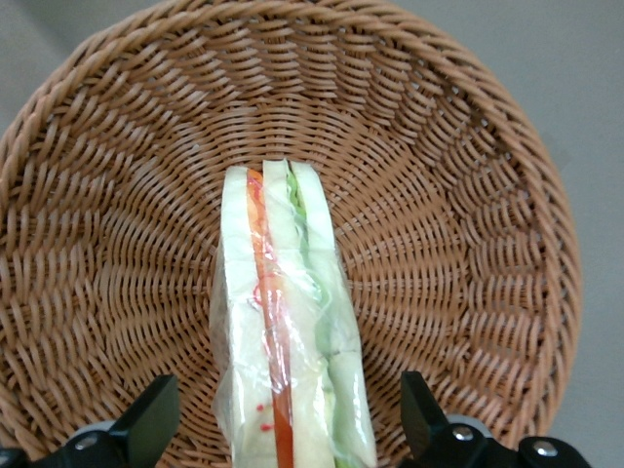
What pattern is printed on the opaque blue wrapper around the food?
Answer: The wrapper is not opaque blue; it is clear, transparent plastic.
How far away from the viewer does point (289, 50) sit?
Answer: ~20 cm
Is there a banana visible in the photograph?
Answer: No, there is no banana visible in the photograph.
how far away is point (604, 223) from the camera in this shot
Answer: ~23 cm
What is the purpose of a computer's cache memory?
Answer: Cache memory stores frequently used data so that the processor can access it more quickly.
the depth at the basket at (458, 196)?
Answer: ~21 cm
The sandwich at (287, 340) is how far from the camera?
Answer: ~13 cm
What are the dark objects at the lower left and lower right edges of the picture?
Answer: They appear to be the fingers of the gripper.
